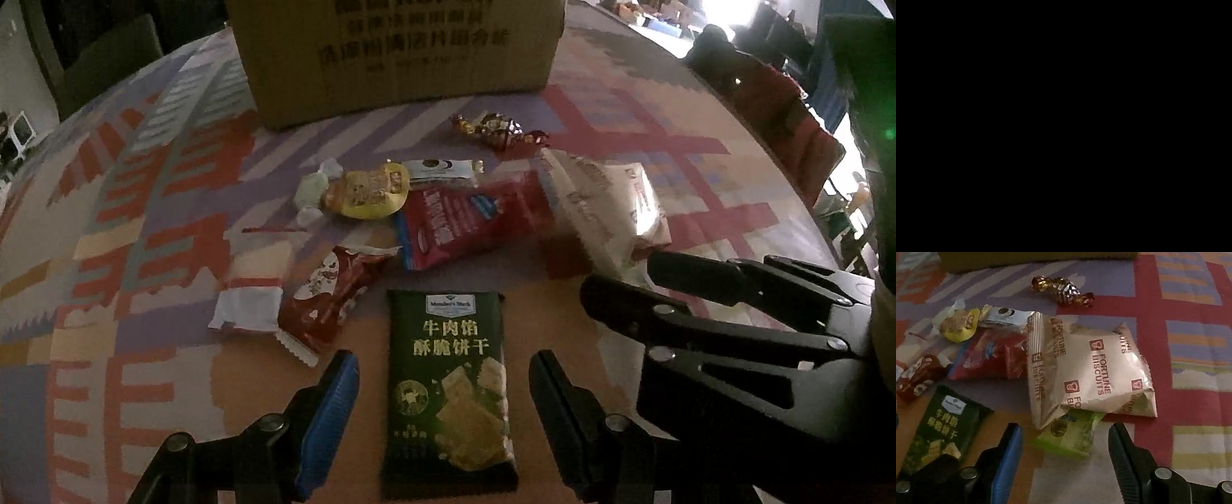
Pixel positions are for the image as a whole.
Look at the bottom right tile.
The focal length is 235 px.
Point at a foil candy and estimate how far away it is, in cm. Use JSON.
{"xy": [1062, 290], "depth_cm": 18.8}
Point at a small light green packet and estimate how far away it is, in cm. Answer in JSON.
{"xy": [1068, 433], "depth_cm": 12.4}
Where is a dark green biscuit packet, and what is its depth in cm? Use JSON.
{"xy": [944, 432], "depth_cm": 14.0}
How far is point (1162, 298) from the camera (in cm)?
19.0
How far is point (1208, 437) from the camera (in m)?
0.125
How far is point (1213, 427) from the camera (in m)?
0.127
